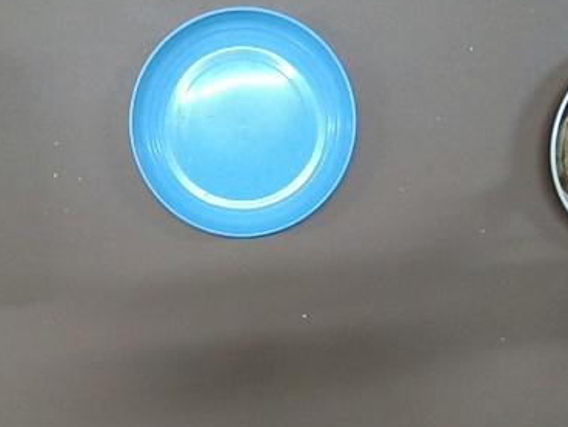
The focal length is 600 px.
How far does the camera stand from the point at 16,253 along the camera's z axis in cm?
54.8

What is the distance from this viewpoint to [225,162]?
54.6cm

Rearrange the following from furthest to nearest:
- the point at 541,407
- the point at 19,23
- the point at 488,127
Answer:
the point at 541,407 > the point at 488,127 > the point at 19,23

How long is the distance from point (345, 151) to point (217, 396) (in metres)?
0.267

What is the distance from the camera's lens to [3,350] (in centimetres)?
55.9

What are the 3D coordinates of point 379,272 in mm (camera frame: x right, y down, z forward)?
(89, 56, 579)

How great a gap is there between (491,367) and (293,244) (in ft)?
0.755

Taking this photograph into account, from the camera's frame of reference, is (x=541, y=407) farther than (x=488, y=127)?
Yes

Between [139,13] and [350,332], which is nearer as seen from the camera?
[139,13]

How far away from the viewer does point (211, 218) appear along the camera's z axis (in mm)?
545

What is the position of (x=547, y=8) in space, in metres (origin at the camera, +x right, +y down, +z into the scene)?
(0.232, -0.182, 0.561)

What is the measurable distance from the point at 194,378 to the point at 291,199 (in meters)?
0.200

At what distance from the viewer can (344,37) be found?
549 millimetres

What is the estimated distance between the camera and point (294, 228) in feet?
1.859

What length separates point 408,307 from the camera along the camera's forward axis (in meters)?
0.585

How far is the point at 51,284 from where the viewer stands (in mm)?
555

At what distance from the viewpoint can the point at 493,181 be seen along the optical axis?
57.7 centimetres

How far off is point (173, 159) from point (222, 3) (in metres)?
0.145

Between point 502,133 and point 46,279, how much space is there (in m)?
0.449

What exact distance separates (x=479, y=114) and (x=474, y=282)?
0.515ft

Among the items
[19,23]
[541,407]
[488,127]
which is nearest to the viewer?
[19,23]

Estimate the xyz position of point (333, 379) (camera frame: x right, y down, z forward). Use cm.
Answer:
(4.8, 16.3, 58.8)

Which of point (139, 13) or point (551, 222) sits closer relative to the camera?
point (139, 13)
